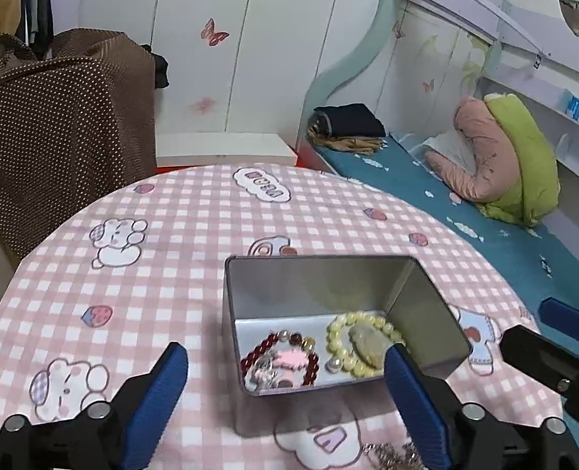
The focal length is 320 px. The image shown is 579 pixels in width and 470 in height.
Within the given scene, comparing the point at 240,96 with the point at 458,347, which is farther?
the point at 240,96

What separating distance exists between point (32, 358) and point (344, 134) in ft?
4.61

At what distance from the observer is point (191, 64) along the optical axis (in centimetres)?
123.8

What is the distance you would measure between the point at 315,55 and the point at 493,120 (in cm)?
90.3

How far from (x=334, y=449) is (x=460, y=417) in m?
0.14

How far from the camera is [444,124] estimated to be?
1791 millimetres

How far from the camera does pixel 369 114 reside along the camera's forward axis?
1.42m

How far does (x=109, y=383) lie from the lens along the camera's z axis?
0.561ft

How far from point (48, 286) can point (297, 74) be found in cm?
147.4

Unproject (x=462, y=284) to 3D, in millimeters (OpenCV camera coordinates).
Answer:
(203, 54, 330)

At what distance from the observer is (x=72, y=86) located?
0.53 m

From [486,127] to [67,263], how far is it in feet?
5.20

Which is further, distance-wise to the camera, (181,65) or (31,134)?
(181,65)

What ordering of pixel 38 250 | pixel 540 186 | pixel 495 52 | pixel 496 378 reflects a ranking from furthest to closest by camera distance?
pixel 495 52 > pixel 540 186 > pixel 38 250 > pixel 496 378

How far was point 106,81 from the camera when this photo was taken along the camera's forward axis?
0.57 m

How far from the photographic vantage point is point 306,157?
1533mm

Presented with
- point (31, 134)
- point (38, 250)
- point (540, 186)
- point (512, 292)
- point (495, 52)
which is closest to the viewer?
point (38, 250)

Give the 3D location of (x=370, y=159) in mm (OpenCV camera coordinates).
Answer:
(367, -348, 1396)

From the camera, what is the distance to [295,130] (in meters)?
1.60

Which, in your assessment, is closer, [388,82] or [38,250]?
[38,250]

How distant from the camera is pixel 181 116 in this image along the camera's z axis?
137.1cm

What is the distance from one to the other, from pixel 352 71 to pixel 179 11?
2.905 ft

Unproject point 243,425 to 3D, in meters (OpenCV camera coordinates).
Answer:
(-0.025, 0.105, 0.151)
